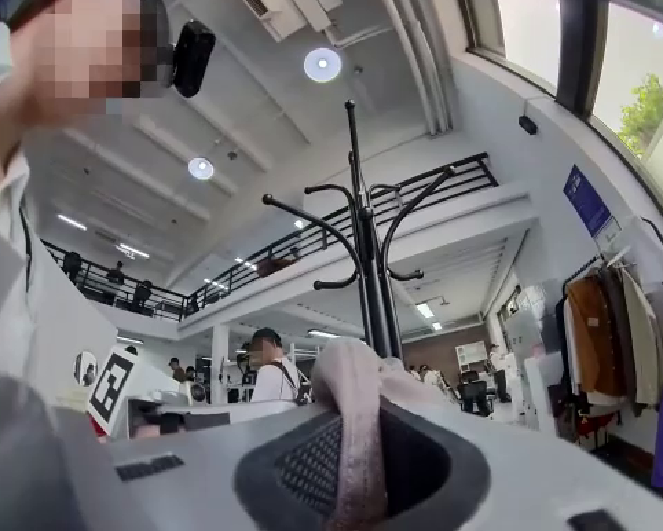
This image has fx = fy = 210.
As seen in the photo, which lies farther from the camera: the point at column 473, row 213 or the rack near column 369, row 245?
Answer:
The point at column 473, row 213
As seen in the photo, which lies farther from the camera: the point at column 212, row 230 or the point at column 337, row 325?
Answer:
The point at column 212, row 230
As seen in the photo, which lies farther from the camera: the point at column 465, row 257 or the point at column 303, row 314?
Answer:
The point at column 303, row 314
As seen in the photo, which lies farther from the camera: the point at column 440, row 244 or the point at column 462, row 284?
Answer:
The point at column 462, row 284
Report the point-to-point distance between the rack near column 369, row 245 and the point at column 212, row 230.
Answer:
Around 6.77 m
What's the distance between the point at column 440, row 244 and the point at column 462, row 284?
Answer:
Around 2.04 m
